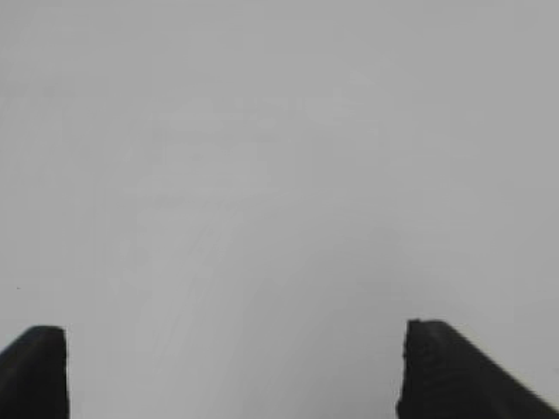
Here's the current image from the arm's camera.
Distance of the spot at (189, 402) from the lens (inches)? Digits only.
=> 14.3
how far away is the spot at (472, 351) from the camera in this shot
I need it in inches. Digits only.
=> 4.1
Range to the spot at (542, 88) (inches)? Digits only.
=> 20.4
